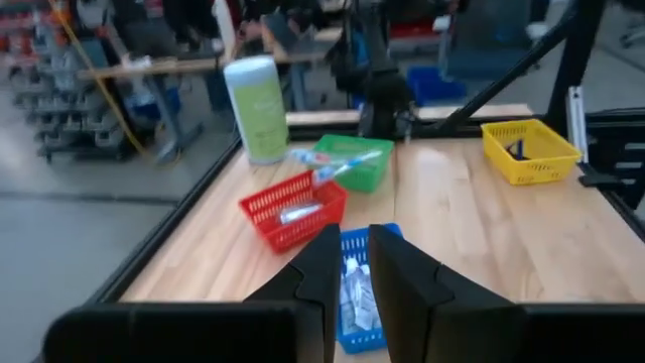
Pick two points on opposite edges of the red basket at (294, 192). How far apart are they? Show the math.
Actual size ≈ 16.3 cm
Opposite edges: (256, 228), (343, 189)
Size in pixels = √((343 - 256)² + (228 - 189)²) = 95 px
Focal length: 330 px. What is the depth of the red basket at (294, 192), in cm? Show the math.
Depth = focal length · actual size / size in pixels = 330 · 16.3 / 95 = 56.6 cm
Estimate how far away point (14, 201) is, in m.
2.480
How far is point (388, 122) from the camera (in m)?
0.751
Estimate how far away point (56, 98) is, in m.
2.618
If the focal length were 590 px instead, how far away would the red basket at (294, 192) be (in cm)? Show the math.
Depth = focal length · actual size / size in pixels = 590 · 16.3 / 95 = 101.2 cm
